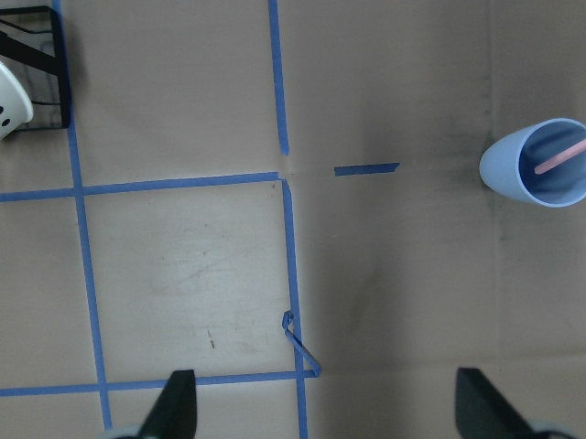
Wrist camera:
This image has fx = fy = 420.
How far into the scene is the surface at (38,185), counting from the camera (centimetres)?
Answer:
I'd say 48.9 centimetres.
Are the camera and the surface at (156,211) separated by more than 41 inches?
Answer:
No.
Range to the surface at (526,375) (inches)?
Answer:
Close to 19.9 inches.
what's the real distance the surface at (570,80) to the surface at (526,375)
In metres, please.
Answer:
That's roughly 0.346 metres.
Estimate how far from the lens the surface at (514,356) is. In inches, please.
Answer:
The surface at (514,356) sits about 19.8 inches away.
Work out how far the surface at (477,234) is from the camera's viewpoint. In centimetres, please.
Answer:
It's about 48.8 centimetres away.
